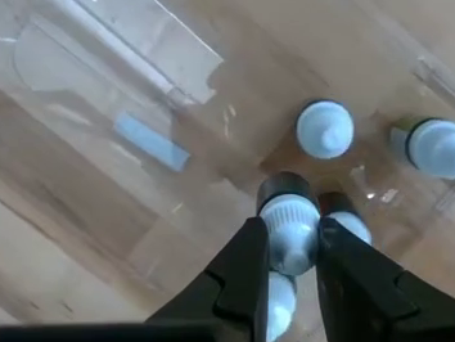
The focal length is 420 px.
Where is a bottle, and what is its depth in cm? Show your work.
Position in the image: (432, 142)
Edge pixels: (428, 173), (441, 118)
Size in pixels = sqrt((441 - 428)^2 + (173 - 118)^2) = 57 px
True size: about 1.8 cm
Distance from the camera = focal length * true size / size in pixels = 420 * 1.8 / 57 = 13.3 cm
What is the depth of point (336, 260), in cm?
8.2
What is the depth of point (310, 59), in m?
0.16
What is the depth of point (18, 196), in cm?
18.3
